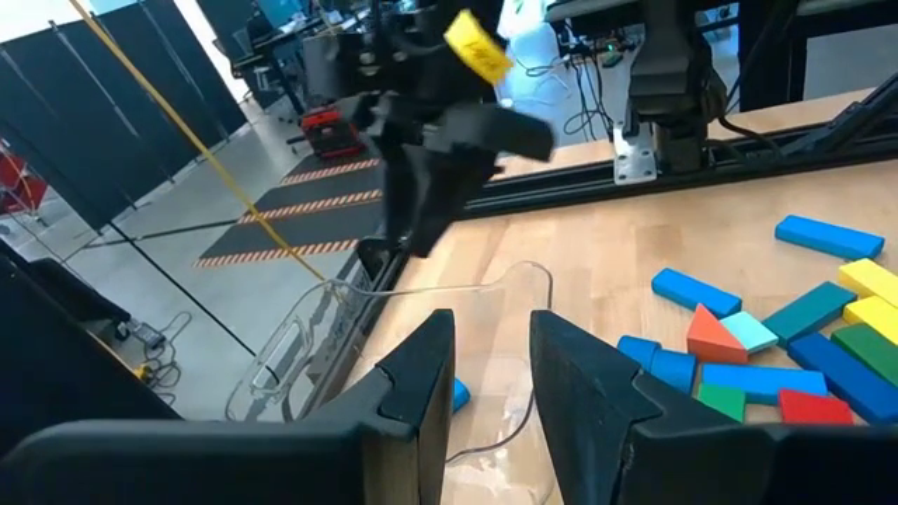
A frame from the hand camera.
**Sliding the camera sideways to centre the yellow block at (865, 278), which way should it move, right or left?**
right

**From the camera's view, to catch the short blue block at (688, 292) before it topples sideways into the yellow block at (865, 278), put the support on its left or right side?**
right

